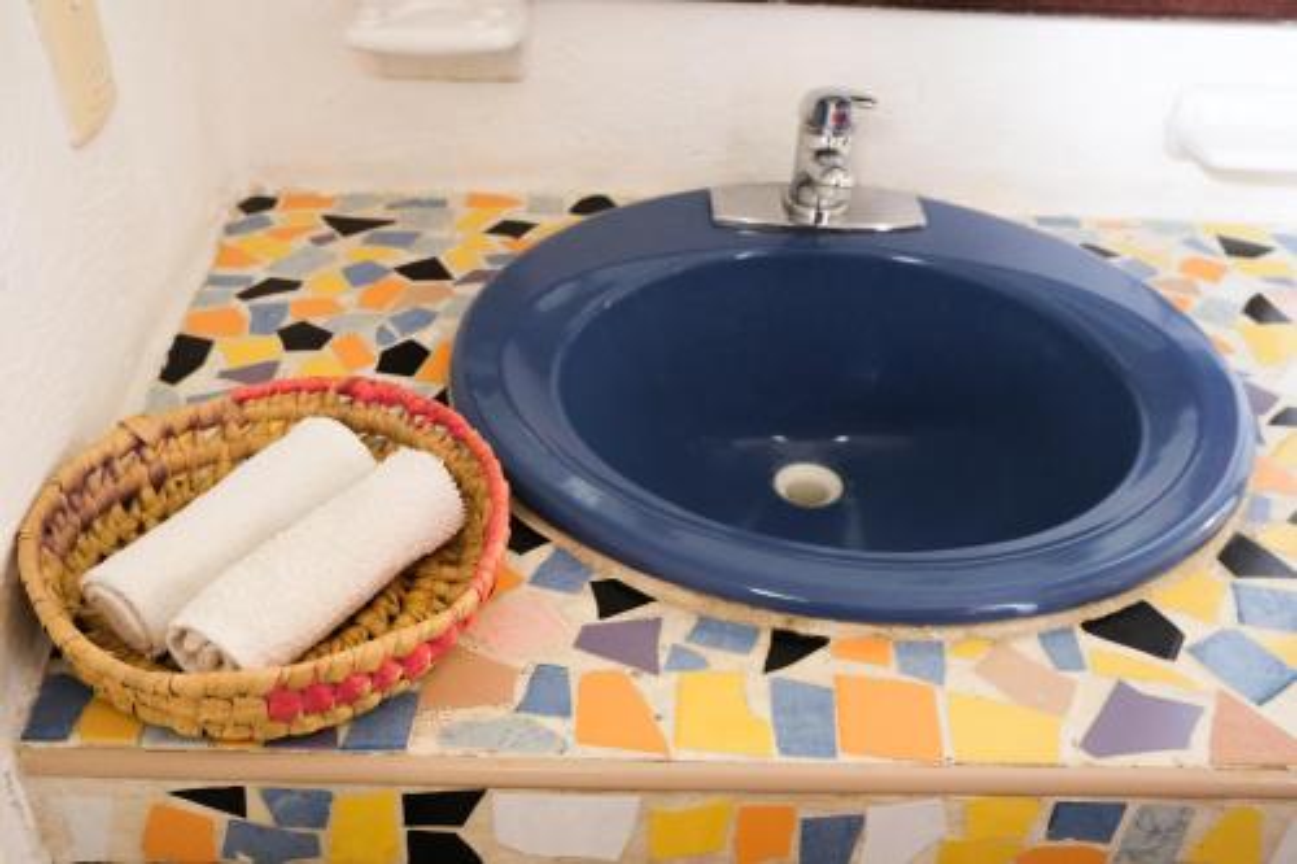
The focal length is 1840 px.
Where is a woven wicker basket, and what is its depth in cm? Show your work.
Location: (190, 468)
Opposite edges: (24, 572), (507, 535)
Apparent size = sqrt((507 - 24)**2 + (572 - 535)**2) = 484 px
Actual size ~ 25.9 cm
Depth = focal length * actual size / apparent size = 1840 * 25.9 / 484 = 98.5 cm
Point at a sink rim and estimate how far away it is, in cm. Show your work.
Location: (826, 566)
Opposite edges: (452, 395), (1230, 512)
Apparent size = sqrt((1230 - 452)**2 + (512 - 395)**2) = 787 px
Actual size ~ 43.6 cm
Depth = focal length * actual size / apparent size = 1840 * 43.6 / 787 = 101.9 cm
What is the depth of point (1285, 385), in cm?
120.2
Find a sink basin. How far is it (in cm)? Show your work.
Location: (857, 411)
Opposite edges: (452, 364), (1246, 457)
Apparent size = sqrt((1246 - 452)**2 + (457 - 364)**2) = 799 px
Actual size ~ 55.5 cm
Depth = focal length * actual size / apparent size = 1840 * 55.5 / 799 = 127.8 cm
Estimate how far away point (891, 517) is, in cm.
132.7
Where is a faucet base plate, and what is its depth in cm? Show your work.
Location: (852, 219)
Opposite edges: (712, 206), (922, 214)
Apparent size = sqrt((922 - 712)**2 + (214 - 206)**2) = 210 px
Actual size ~ 15.2 cm
Depth = focal length * actual size / apparent size = 1840 * 15.2 / 210 = 133.2 cm
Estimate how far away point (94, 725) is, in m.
0.93
